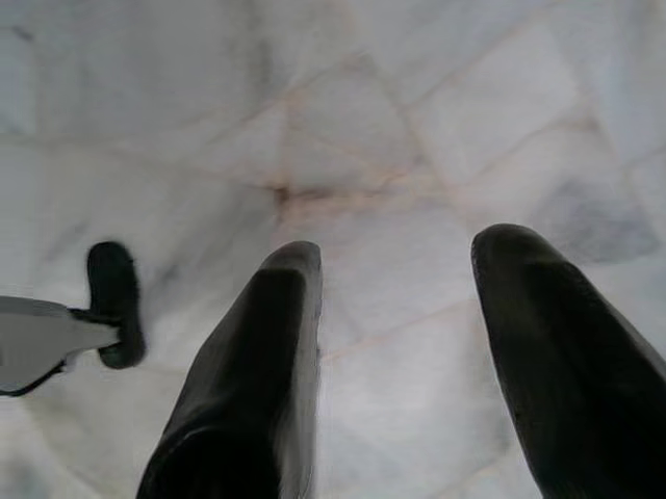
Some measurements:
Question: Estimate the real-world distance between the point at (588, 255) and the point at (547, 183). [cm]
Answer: approximately 12.6 cm

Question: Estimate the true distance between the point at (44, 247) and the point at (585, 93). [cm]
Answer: approximately 84.2 cm

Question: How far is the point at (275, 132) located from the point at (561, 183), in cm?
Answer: approximately 43.4 cm

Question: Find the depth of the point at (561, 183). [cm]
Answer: approximately 62.8 cm

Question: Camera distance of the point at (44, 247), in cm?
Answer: approximately 62.7 cm

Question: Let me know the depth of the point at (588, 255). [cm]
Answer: approximately 63.4 cm

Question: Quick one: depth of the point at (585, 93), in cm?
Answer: approximately 62.3 cm

